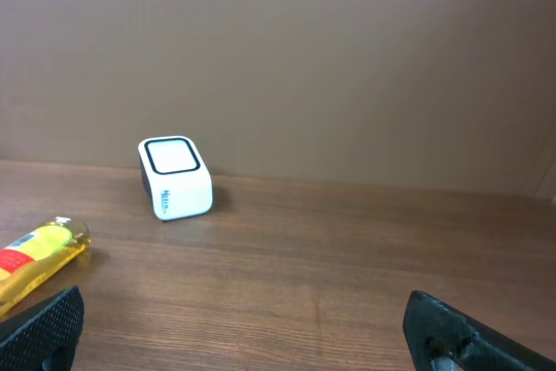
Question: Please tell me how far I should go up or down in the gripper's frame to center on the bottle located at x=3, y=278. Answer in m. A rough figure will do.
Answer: down: 0.14

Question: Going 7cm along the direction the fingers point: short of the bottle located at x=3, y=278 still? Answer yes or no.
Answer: yes

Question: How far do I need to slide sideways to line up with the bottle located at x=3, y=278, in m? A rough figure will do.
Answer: left: 0.22

